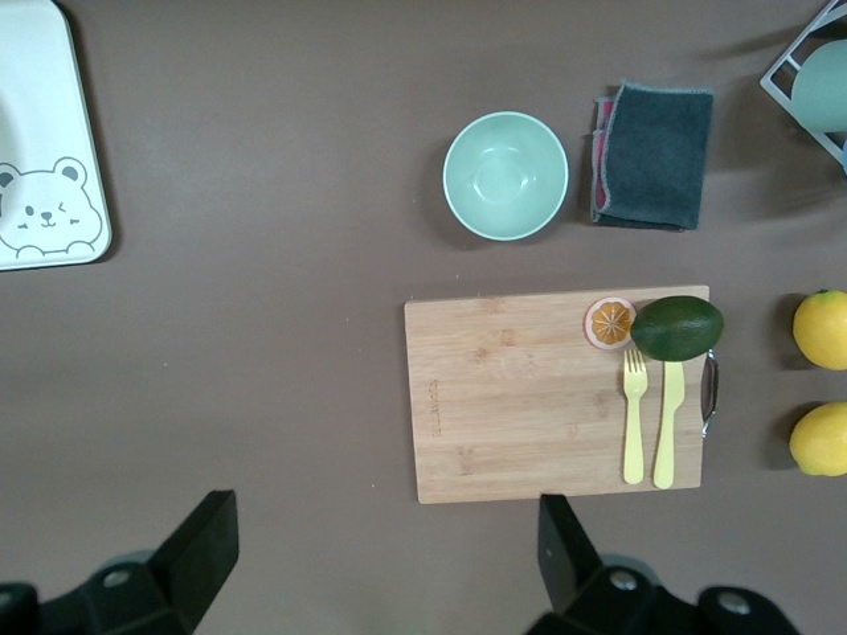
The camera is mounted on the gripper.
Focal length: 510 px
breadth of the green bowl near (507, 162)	12.0 cm.
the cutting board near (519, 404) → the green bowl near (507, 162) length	26.2 cm.
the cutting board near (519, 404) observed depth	57.4 cm.
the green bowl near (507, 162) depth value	52.3 cm.
